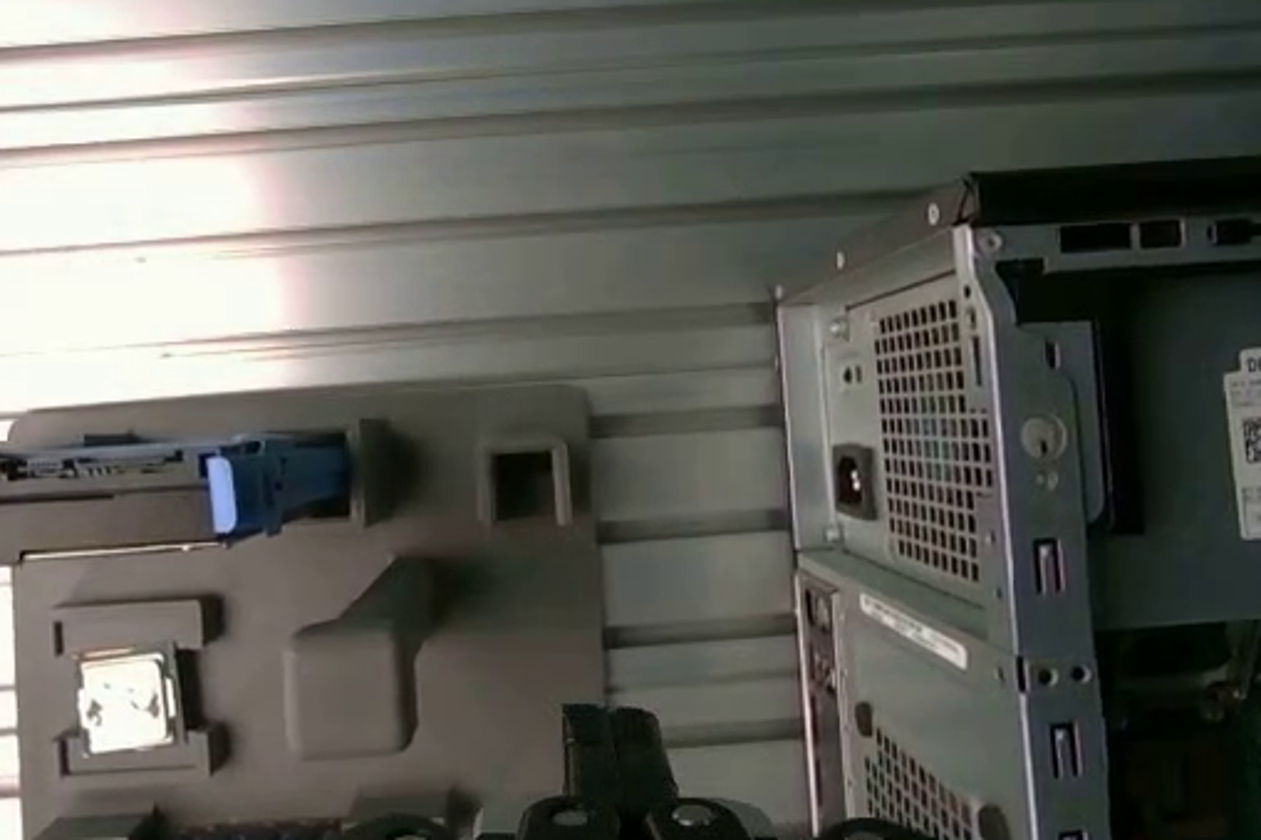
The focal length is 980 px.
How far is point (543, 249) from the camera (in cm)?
38.0
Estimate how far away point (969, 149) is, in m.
0.383
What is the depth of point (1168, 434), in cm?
21.8
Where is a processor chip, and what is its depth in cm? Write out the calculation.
Position in the image: (127, 697)
Edges: (78, 703), (177, 703)
Apparent span = 177 − 78 = 99 px
Actual span ≈ 3.5 cm
Depth = focal length × actual span / apparent span = 980 × 3.5 / 99 = 34.6 cm
